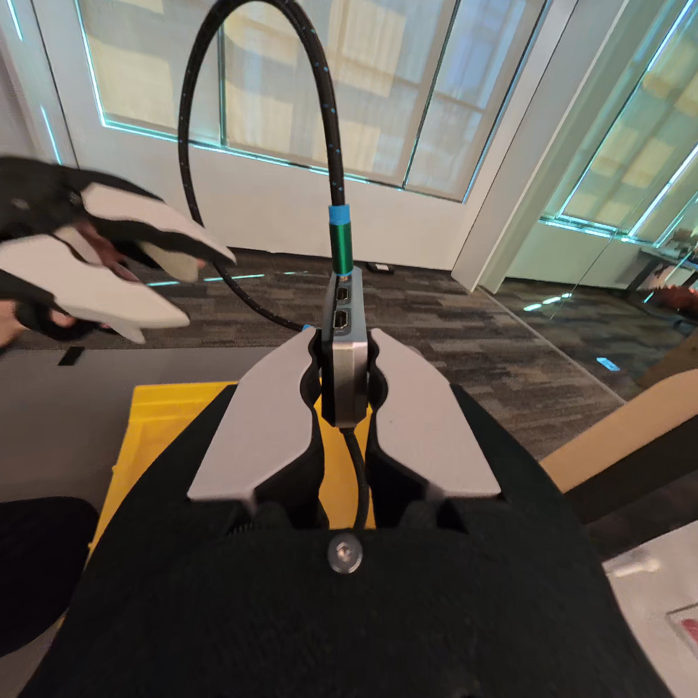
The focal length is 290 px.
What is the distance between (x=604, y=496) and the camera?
219 mm

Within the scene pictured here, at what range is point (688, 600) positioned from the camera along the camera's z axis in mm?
177

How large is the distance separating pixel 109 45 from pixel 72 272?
8.624ft

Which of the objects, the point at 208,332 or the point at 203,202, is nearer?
the point at 208,332

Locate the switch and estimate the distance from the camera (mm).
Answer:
[345,355], 105 mm

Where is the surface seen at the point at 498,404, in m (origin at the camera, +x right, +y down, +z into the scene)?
(0.914, 0.336, 1.785)

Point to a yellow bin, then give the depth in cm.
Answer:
(158, 415), 37.0 cm

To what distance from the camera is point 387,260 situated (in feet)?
10.153

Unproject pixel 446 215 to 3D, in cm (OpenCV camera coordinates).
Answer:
(99.7, -135.6, 298.1)

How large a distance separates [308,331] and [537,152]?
3.311m

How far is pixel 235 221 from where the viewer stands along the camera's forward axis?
242.6 centimetres

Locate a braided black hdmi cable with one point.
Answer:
(185,113)

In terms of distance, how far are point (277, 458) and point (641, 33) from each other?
3.763 m

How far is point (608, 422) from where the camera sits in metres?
0.229

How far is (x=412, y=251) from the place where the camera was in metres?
3.112

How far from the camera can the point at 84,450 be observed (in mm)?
367

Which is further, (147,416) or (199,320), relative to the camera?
(199,320)

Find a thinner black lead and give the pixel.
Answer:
(360,472)

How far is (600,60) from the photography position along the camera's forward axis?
2298mm

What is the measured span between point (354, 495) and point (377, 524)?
0.255ft

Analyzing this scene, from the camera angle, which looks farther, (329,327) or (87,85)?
(87,85)

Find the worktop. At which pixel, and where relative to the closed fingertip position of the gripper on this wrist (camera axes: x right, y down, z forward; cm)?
(56,415), offset (-39.1, 9.6, 24.8)
